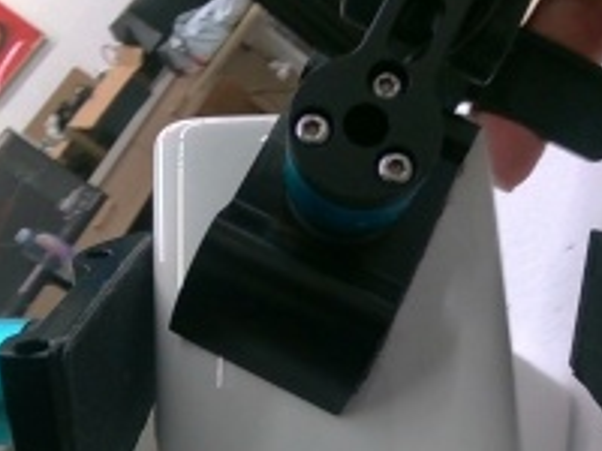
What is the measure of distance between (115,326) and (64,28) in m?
3.164

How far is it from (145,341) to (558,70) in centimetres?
9.4

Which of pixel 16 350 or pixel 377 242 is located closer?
pixel 16 350

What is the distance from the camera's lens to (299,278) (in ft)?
0.298

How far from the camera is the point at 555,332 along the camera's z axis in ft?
0.740

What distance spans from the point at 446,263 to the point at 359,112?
1.19 inches

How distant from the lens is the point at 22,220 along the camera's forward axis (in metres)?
1.758

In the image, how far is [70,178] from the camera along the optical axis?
1.827m

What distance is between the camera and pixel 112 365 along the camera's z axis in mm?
79

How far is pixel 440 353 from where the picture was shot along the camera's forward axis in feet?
0.325

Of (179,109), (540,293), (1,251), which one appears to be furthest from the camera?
(179,109)

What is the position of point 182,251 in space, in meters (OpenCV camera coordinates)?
(-0.016, 0.004, 0.091)

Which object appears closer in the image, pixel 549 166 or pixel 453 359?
pixel 453 359

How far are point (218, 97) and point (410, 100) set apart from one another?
8.842 feet

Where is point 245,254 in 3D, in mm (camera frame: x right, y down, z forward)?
(-8, 4, 91)

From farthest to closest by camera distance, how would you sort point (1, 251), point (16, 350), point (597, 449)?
point (1, 251) → point (597, 449) → point (16, 350)

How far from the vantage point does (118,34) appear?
2536mm

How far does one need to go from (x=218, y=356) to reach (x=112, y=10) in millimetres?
3229

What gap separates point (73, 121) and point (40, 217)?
3.200 feet

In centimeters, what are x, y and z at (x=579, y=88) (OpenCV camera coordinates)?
(5.5, -2.7, 12.9)

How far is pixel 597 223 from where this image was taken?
242 millimetres

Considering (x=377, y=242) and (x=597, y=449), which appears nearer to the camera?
(x=377, y=242)

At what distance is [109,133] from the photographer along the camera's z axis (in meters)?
2.613
